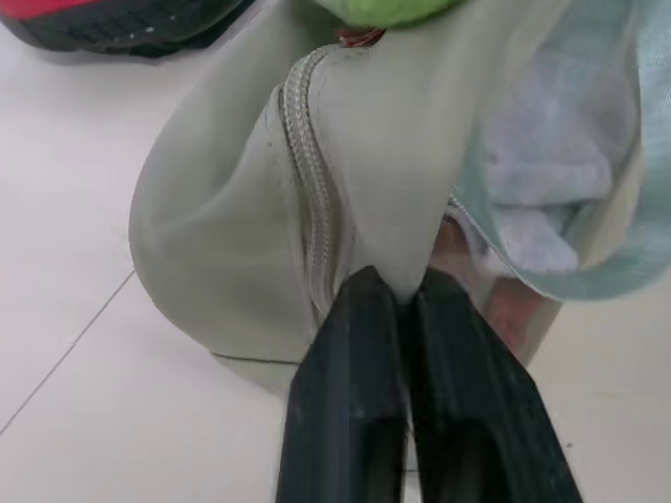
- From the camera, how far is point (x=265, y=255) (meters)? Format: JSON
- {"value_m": 0.11}
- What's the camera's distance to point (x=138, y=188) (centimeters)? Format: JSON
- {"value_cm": 12}
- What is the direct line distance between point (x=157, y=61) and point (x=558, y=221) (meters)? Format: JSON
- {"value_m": 0.33}
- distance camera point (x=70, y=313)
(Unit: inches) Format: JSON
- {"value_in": 11}
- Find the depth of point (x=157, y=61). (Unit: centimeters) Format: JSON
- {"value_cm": 38}
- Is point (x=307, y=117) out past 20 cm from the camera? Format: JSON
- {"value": false}
